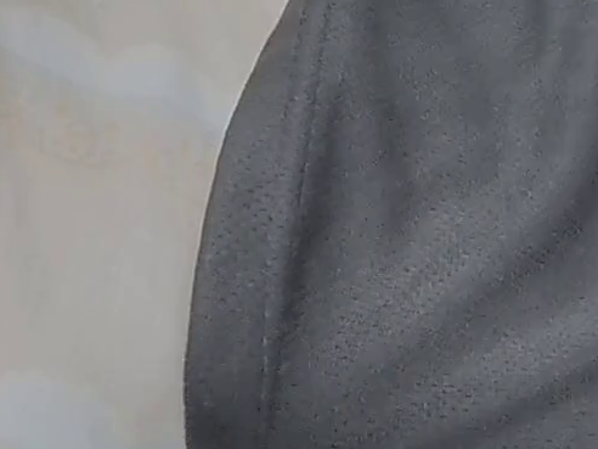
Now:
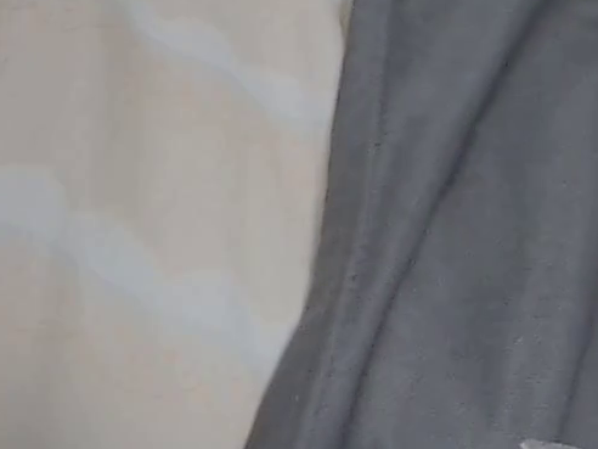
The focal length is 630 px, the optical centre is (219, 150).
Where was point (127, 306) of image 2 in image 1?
[63, 86]
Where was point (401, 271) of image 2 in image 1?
[368, 28]
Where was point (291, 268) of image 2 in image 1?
[245, 42]
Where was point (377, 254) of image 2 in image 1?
[337, 15]
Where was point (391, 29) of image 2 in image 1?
out of view
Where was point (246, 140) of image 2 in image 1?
out of view
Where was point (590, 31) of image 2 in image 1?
out of view
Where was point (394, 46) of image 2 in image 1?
out of view
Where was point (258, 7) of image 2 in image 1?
out of view
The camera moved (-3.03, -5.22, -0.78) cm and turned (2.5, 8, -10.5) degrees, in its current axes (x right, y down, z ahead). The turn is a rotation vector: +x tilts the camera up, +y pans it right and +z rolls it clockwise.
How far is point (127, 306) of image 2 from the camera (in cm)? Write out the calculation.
Match in image 1: (63, 86)
Lens distortion: small
Without the rotation = (63, 86) rotated by (-2.5, -8, 10.5) degrees = (-20, 75)
Disparity in y = 75 - 306 = -231 px
Pixels from centre = 75 - 150 = -75 px
Depth = (focal length × move down - pixels from centre × move ahead) / disparity = (630 × (-5.22) - (-75) × (-0.78)) / (-231) = (-3288.6 - 58.5) / (-231) = -3347.1 / (-231) = 14.5 cm
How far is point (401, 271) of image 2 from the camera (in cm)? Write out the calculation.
Match in image 1: (368, 28)
Lens distortion: small
Without the rotation = (368, 28) rotated by (-2.5, -8, 10.5) degrees = (294, 79)
Disparity in y = 79 - 271 = -192 px
Pixels from centre = 79 - 150 = -71 px
Depth = (focal length × move down - pixels from centre × move ahead) / disparity = (630 × (-5.22) - (-71) × (-0.78)) / (-192) = (-3288.6 - 55.38) / (-192) = -3343.98 / (-192) = 17.4 cm
